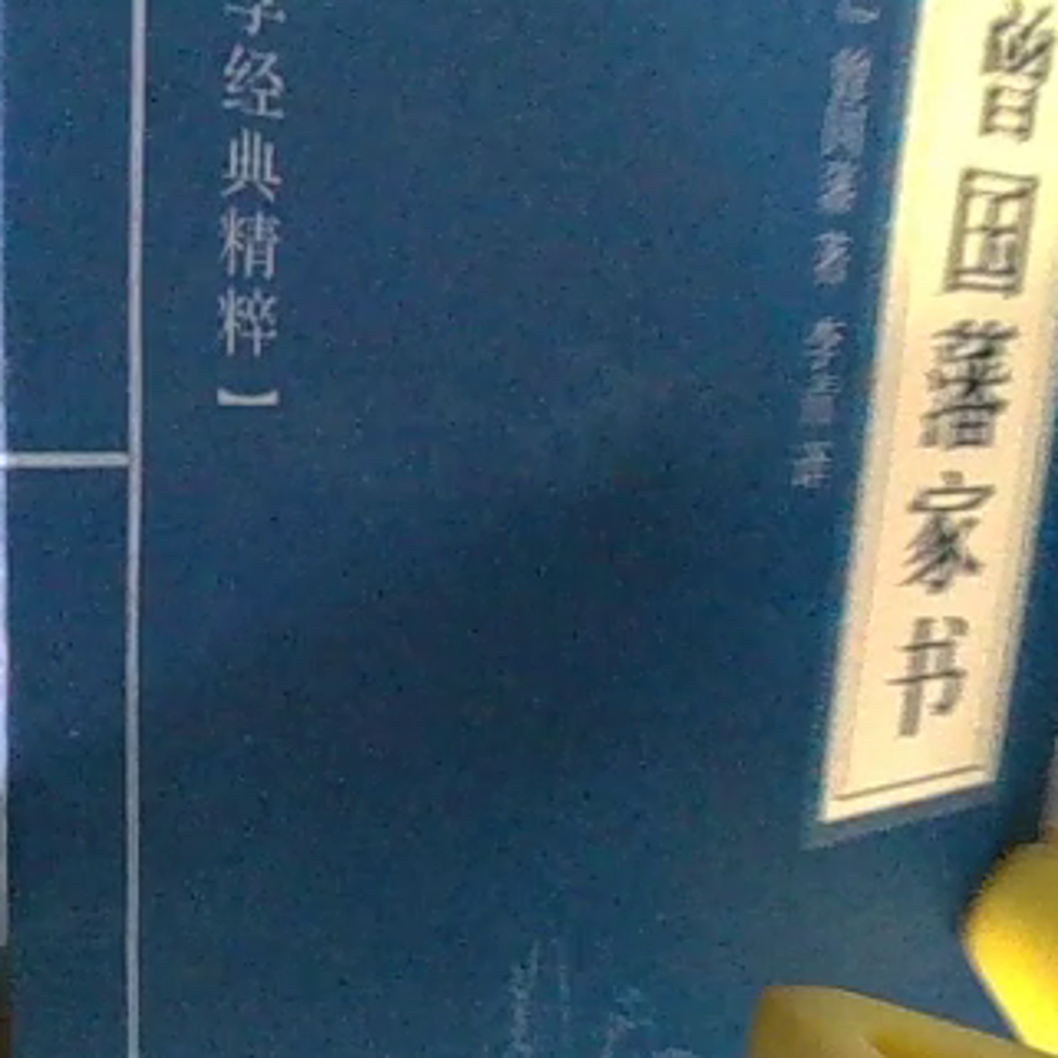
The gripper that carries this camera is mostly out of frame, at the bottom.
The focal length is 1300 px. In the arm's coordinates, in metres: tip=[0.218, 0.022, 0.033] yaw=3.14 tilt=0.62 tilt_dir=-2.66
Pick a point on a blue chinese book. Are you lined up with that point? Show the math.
Blue chinese book: pixel (476, 594)
Where the gripper would land if it went straight down: (289, 984)
Gap right in the image ≈ 0.018 m
Gap up in the image ≈ 0.029 m
Image right, in the arm's axes = (cos(yaw), sin(yaw)) = (cos(3.14), sin(3.14)) = (-1.000, 0.002)
Image up, in the arm's axes = (-sin(yaw), cos(yaw)) = (-0.002, -1.000)
Move = gap right × image right + gap up × image up = 0.018 × (-1.000, 0.002) + 0.029 × (-0.002, -1.000) = (-0.018, -0.029) m
New position = tip + move = (0.218, 0.022) + (-0.018, -0.029) = (0.200, -0.007) m
Length of the move = √((-0.018)² + (-0.029)²) = 0.034 m
Lined up (within 0.02 m)? 0.034 ≥ 0.02, so no
